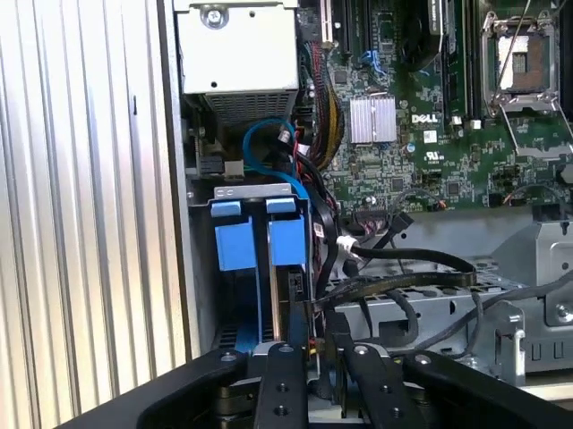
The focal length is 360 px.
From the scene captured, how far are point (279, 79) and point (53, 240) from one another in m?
0.287

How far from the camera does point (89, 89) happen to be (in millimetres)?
339

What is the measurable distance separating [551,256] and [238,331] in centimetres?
25.7

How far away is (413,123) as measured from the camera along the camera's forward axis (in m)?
0.344

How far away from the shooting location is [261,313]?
248 mm

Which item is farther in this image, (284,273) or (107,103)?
(107,103)

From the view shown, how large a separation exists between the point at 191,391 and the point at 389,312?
212 millimetres

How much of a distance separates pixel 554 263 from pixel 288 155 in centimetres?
22.7

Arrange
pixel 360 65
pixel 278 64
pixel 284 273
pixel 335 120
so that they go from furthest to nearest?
pixel 360 65 → pixel 335 120 → pixel 284 273 → pixel 278 64

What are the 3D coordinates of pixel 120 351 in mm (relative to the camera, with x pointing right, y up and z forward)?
(-168, -135, 355)

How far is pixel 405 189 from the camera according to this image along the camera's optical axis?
34.8 centimetres

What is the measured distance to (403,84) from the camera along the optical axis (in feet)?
1.114

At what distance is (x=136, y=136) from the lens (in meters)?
0.346

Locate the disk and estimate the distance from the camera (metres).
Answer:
(288,242), 0.206 metres

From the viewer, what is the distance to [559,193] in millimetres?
361

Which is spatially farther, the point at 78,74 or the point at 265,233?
the point at 78,74

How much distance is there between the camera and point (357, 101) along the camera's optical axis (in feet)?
1.090

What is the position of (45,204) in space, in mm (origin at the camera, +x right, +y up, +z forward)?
(-234, 14, 339)

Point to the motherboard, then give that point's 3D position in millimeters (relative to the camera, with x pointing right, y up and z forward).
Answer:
(430, 134), at (140, 82, 345)
